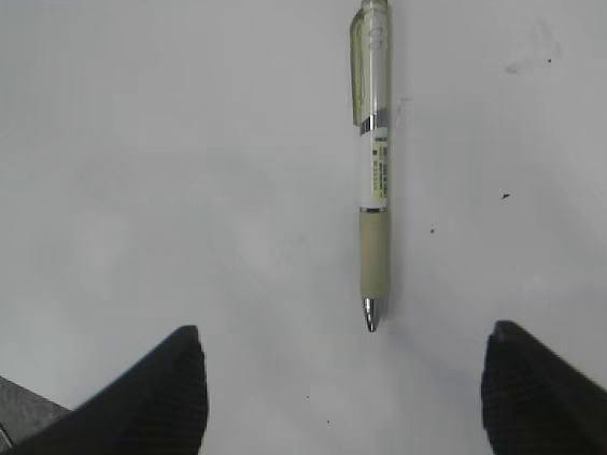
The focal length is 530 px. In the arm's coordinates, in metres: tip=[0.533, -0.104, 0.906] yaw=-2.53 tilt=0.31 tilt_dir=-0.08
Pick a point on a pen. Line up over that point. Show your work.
Pen: at (369, 32)
Spot straight below the gripper: (400, 225)
Offset right in the image ≈ -0.015 m
Offset up in the image ≈ 0.080 m
Image right, in the arm's axes = (cos(yaw), sin(yaw)) = (cos(-2.53), sin(-2.53)) = (-0.819, -0.574)
Image up, in the arm's axes = (-sin(yaw), cos(yaw)) = (0.574, -0.819)
Move = offset right × image right + offset up × image up = -0.015 × (-0.819, -0.574) + 0.080 × (0.574, -0.819) = (0.058, -0.057) m
Goal = tip + move = (0.533, -0.104) + (0.058, -0.057) = (0.591, -0.161) m
Length of the move = √(0.058² + (-0.057)²) = 0.081 m
Lined up before moving (within 0.02 m)? 0.081 ≥ 0.02, so no
